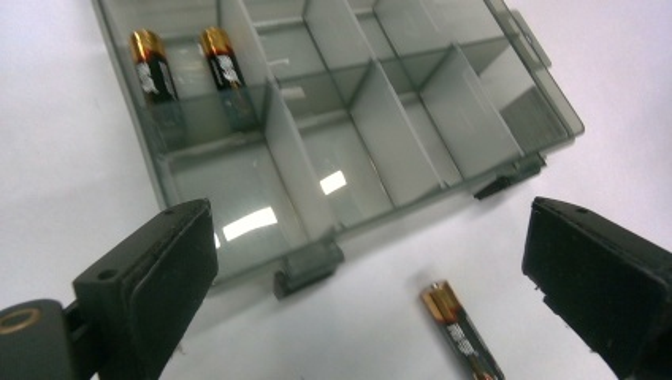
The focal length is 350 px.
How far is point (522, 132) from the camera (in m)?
0.202
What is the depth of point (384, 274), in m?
0.163
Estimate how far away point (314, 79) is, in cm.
14.3
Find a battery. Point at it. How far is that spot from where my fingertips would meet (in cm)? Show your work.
Where the fingertips would meet: at (365, 212), depth ~ 11.4 cm
Battery: at (439, 298), depth ~ 15.5 cm
Forward = object depth - fingertip depth = 15.5 - 11.4 = 4.1 cm
Right of the fingertips ~ 3.7 cm
Down from the fingertips ~ 4.2 cm
Distance = sqrt(forward**2 + right**2 + down**2) = sqrt(4.1**2 + 3.7**2 + 4.2**2) = 6.9 cm
